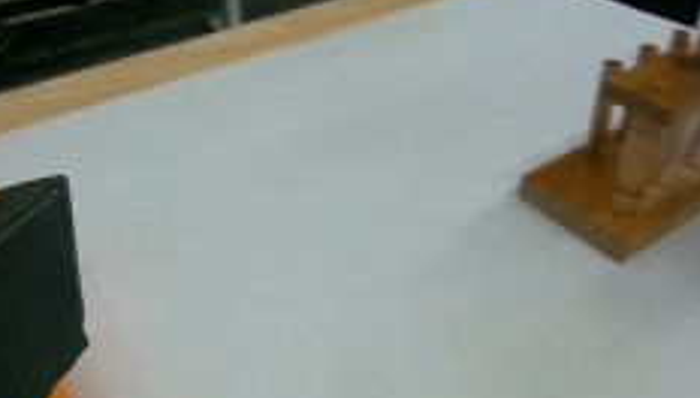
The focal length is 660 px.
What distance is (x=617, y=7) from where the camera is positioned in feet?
1.907

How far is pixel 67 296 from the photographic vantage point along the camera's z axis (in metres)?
0.082

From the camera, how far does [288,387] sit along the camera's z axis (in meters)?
0.263

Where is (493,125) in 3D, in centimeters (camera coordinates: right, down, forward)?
(9.1, -4.8, 42.1)

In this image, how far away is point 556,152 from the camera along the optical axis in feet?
1.301

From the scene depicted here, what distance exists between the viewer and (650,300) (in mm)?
303

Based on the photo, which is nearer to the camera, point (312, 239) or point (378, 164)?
point (312, 239)

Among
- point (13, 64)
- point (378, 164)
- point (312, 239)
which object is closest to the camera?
point (312, 239)

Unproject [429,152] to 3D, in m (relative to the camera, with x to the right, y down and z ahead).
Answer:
(0.048, -0.028, 0.396)

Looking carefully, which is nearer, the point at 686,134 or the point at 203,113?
the point at 686,134

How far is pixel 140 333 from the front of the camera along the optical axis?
0.285 m

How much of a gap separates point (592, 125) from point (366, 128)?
13.6 centimetres

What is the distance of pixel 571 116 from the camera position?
0.431m

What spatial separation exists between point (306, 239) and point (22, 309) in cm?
26.0

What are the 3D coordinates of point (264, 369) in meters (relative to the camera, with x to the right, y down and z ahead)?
(-0.035, 0.070, 0.270)

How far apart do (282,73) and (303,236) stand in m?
0.181

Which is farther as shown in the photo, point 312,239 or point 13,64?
point 13,64

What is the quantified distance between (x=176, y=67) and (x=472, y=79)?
23.4 cm

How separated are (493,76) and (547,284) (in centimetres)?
20.8

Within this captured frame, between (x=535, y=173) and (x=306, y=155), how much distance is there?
13.2 centimetres

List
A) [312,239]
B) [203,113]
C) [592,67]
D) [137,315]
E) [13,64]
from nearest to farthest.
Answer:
[137,315] < [312,239] < [203,113] < [592,67] < [13,64]

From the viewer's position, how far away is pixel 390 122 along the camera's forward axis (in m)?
0.425

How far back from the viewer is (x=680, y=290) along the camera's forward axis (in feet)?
1.009
